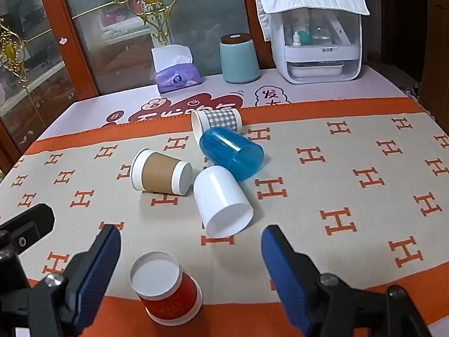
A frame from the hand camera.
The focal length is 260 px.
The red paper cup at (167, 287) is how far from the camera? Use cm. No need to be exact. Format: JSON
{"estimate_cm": 22}
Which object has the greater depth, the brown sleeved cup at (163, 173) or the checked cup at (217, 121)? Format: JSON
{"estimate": "checked cup"}
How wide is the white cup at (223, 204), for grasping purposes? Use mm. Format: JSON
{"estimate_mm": 64}
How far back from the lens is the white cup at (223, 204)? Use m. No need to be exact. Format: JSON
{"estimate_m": 0.30}
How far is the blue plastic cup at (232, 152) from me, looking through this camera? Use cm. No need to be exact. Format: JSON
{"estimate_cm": 38}
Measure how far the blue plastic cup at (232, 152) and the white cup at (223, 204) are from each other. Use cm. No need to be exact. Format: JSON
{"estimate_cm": 11}
